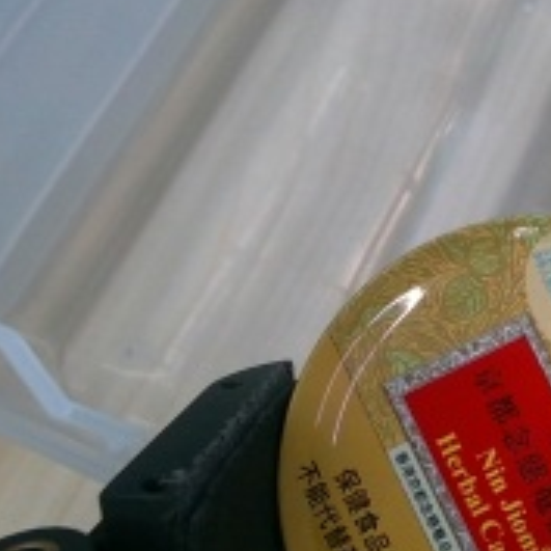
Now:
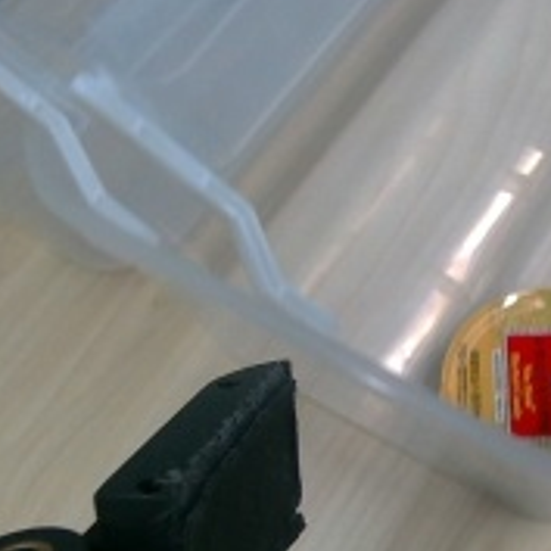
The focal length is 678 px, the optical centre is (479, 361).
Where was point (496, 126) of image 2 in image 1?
[348, 140]
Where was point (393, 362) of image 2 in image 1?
hidden
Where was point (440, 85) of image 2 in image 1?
[286, 99]
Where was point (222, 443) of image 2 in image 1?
on the gripper
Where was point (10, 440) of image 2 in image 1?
out of view
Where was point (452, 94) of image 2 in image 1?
[300, 109]
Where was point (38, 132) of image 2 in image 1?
out of view
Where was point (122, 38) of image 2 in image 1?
out of view
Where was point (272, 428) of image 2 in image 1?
on the gripper
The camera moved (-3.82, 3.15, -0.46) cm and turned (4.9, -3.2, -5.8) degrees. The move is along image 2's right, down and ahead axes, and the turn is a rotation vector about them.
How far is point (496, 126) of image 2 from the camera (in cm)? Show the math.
In image 1: (348, 140)
Lens distortion: small
Corrected for the turn = (348, 140) rotated by (-4.9, 3.2, 5.8) degrees = (409, 194)
Shift in x = 409 - 496 = -87 px
Pixels from centre = 409 - 479 = -70 px
Depth = (focal length * move right - pixels from centre * move ahead) / shift = (678 * (-3.82) - (-70) * (-0.46)) / (-87) = (-2589.96 - 32.2) / (-87) = -2622.16 / (-87) = 30.1 cm
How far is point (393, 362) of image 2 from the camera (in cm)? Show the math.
In image 1: hidden, so can't triangulate
Estimated depth ~ 25.8 cm
